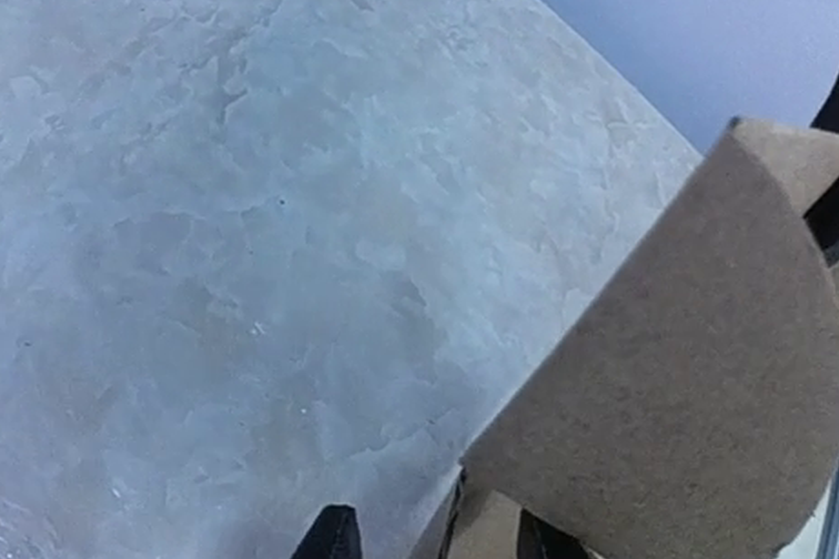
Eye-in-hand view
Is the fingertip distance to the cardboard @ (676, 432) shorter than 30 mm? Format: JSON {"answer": false}
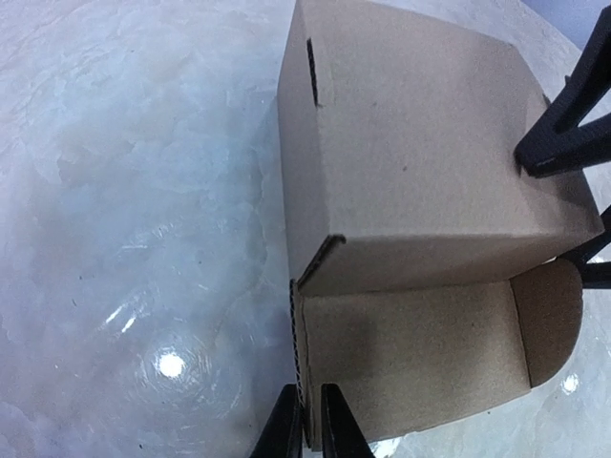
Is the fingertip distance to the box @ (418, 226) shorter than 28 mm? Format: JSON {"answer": false}
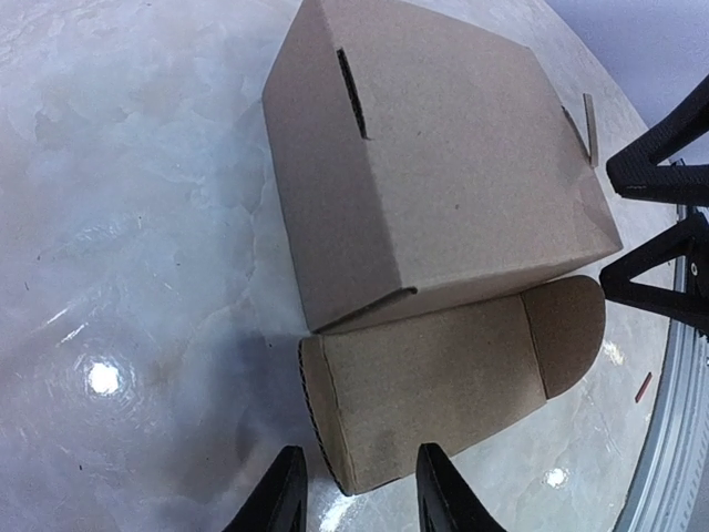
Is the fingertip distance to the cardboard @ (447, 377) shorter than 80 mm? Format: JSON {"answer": true}
